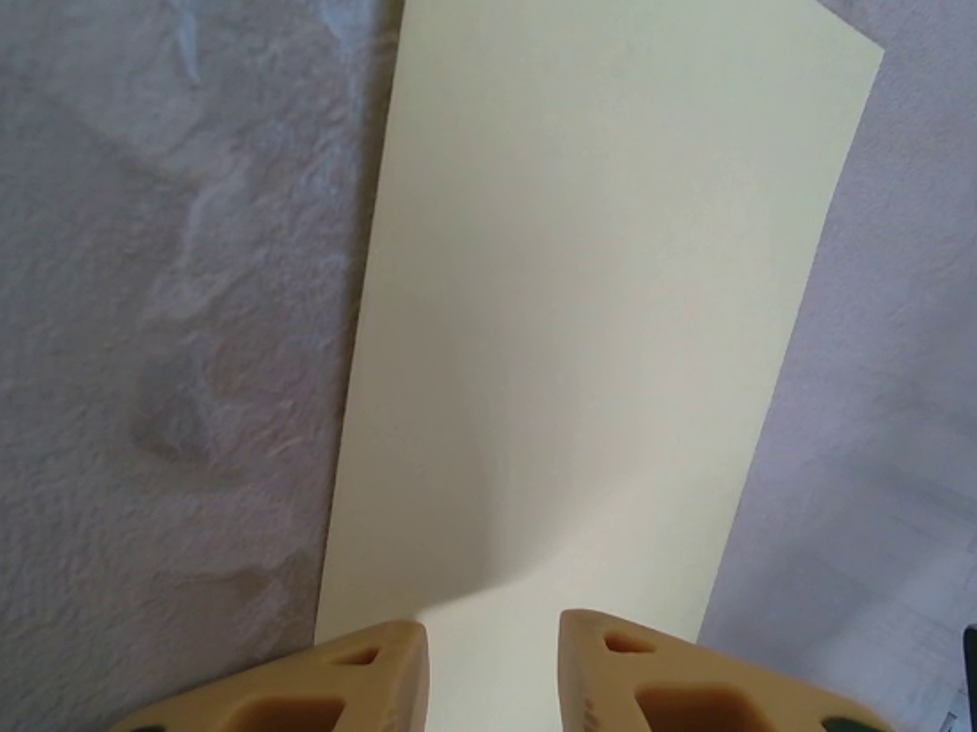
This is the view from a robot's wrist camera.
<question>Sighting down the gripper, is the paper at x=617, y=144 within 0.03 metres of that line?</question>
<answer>No</answer>
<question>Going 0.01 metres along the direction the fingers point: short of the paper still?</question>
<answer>Yes</answer>
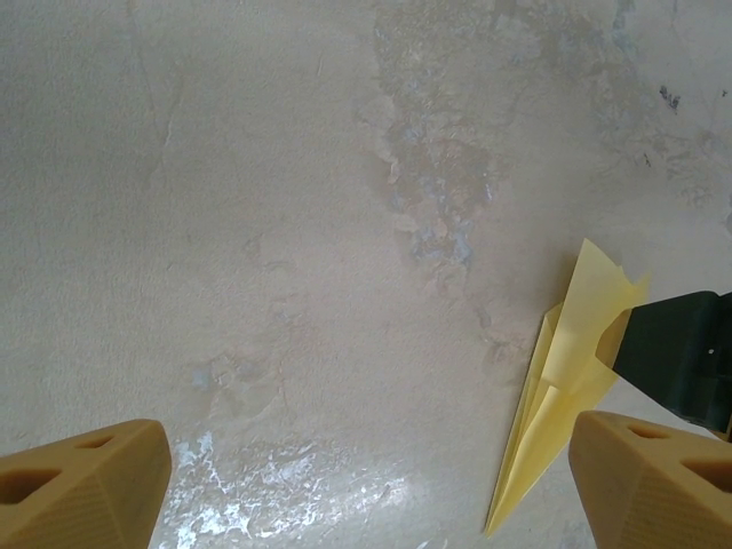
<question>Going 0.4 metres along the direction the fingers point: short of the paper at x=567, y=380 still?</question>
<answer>No</answer>
